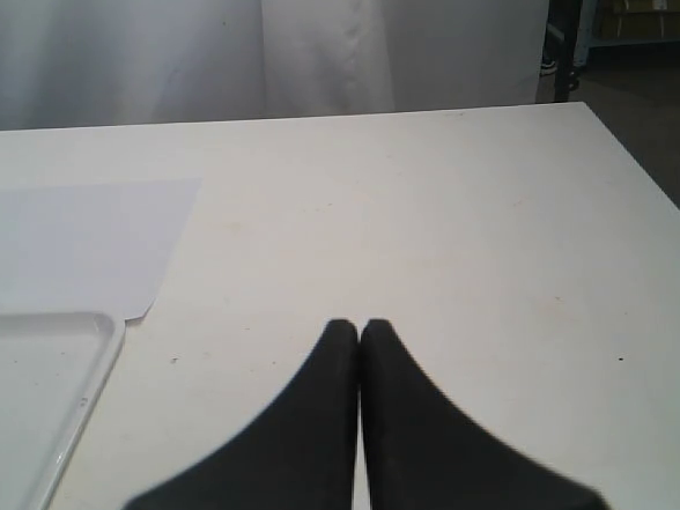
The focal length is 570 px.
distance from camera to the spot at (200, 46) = 0.791m.
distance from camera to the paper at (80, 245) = 0.481m.
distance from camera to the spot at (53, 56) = 0.800m.
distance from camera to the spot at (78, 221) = 0.512m.
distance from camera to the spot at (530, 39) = 0.925m.
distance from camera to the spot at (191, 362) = 0.366m.
